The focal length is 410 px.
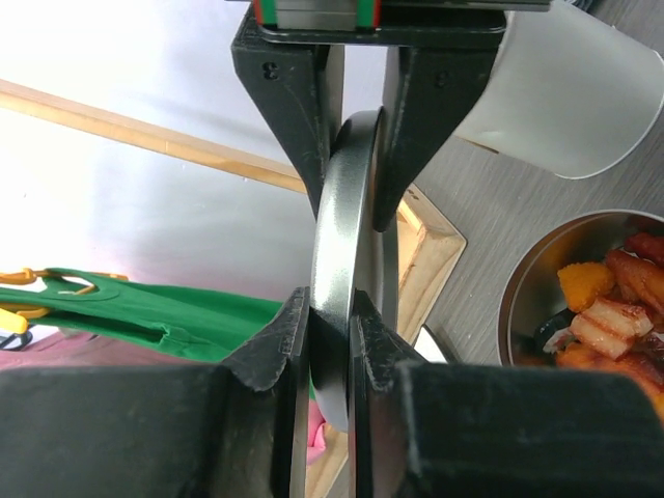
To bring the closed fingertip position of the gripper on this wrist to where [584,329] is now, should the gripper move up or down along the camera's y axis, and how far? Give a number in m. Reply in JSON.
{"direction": "down", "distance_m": 0.032}

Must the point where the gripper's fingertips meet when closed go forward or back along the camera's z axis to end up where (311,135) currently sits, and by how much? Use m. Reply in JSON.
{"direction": "back", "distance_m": 0.026}

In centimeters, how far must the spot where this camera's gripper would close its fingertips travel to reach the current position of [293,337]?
5.4

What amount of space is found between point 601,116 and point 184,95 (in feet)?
1.797

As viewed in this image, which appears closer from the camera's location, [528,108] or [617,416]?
[617,416]

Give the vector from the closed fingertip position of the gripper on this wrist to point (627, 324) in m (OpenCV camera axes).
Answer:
(0.172, 0.026, 0.083)

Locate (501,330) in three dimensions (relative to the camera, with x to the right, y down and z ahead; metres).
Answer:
(0.119, 0.056, 0.285)

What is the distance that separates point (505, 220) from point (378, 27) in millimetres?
344

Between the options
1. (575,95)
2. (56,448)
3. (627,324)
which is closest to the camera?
(56,448)

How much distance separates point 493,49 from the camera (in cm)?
9.7

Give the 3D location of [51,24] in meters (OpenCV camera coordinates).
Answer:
(-0.378, -0.304, 0.543)

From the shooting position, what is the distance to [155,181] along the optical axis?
661 millimetres

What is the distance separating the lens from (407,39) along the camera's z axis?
0.317 feet

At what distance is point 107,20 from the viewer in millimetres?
550

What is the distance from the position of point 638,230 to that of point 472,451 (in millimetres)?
275

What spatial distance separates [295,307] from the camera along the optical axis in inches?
4.74

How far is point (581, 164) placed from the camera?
30.4 centimetres

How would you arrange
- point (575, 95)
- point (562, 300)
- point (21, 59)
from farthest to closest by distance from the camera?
point (21, 59) > point (562, 300) > point (575, 95)

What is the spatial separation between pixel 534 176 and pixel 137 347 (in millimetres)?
572

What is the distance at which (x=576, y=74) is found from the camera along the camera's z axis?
0.256 m

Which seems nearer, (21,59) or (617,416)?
(617,416)

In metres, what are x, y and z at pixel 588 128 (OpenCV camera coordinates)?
(0.176, -0.084, 0.277)

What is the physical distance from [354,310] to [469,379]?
8.5cm

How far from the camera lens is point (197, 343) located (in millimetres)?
438

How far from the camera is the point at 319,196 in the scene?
0.481 ft

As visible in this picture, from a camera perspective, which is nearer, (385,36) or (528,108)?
(385,36)

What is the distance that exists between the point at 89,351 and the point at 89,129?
0.318 metres
